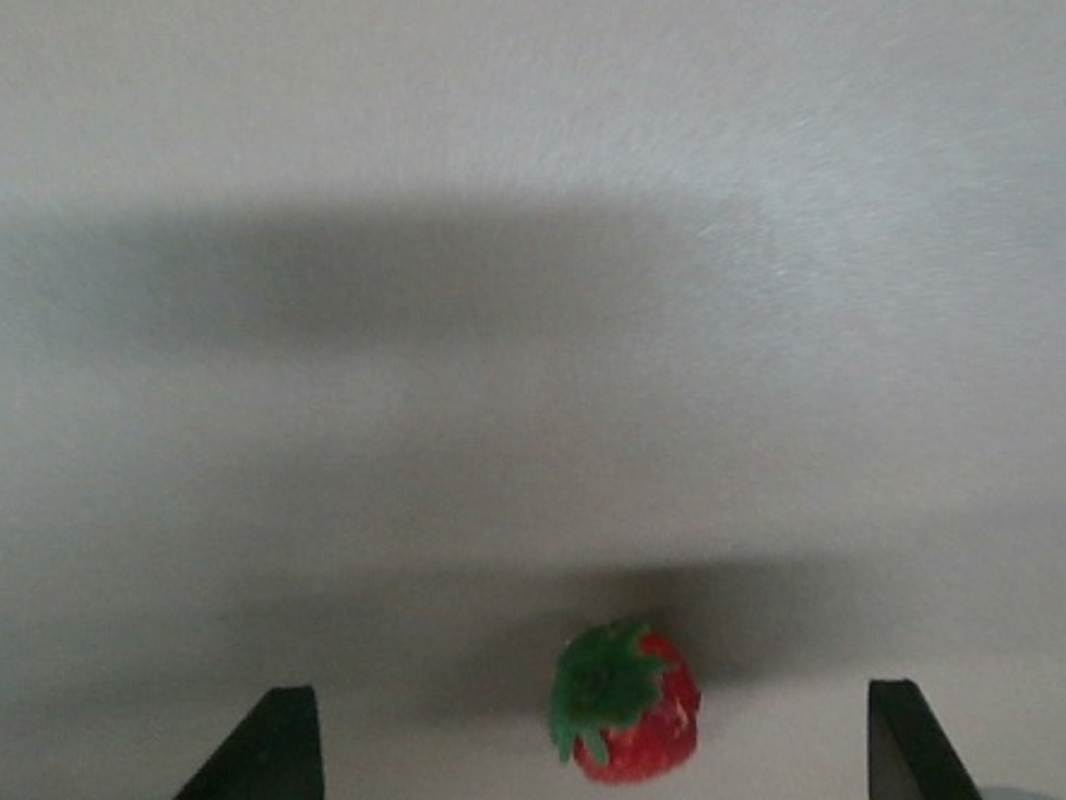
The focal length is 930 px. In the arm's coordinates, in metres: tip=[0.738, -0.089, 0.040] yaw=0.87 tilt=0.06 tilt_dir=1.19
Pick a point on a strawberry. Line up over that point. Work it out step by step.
Strawberry: at (627, 693)
Going straight down, the gripper lands at: (594, 607)
Offset right in the picture ≈ 0.007 m
Offset up in the picture ≈ -0.011 m
Picture right, in the arm's axes = (cos(yaw), sin(yaw)) = (cos(0.87), sin(0.87)) = (0.645, 0.764)
Picture up, in the arm's axes = (-sin(yaw), cos(yaw)) = (-0.764, 0.645)
Move = offset right × picture right + offset up × picture up = 0.007 × (0.645, 0.764) + (-0.011) × (-0.764, 0.645) = (0.013, -0.002) m
New position = tip + move = (0.738, -0.089) + (0.013, -0.002) = (0.751, -0.091) m
Length of the move = √(0.013² + (-0.002)²) = 0.013 m
Lined up to begin with (within 0.02 m)? 0.013 < 0.02, so yes
